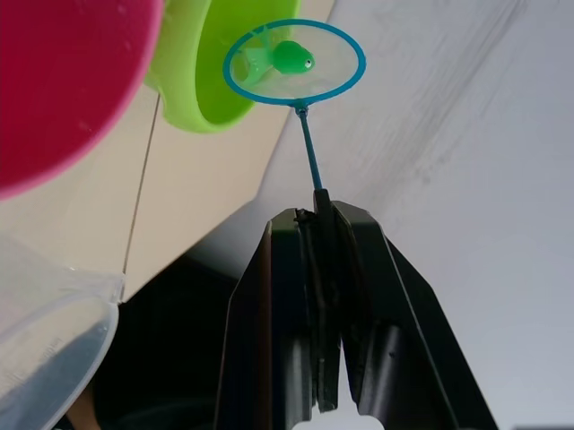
i need the depth for the spot at (474, 151)
I need it in centimeters. Just the number.
60.7
Of the two, the spot at (487, 82) and the spot at (426, 319), which one is farther back?
spot at (487, 82)
Camera-to-spot at (191, 107) range in centimeters? Just the number.
19.9
The spot at (426, 319) and the spot at (191, 107): distance in centimeters? Just the number.
17.7
Say how far the spot at (415, 279) is from the spot at (323, 230). I need it in centimeters. Just the number.
2.2
Compute the depth of the spot at (323, 230) in camera coordinates. I need it in centimeters. Just the number.
7.9
Let me know the depth of the spot at (356, 247). I need it in centimeters. Just the number.
6.8
How far would I have to move to get from the spot at (487, 82) to the spot at (474, 151) in a straight line in centimeters? Just the number.
11.5
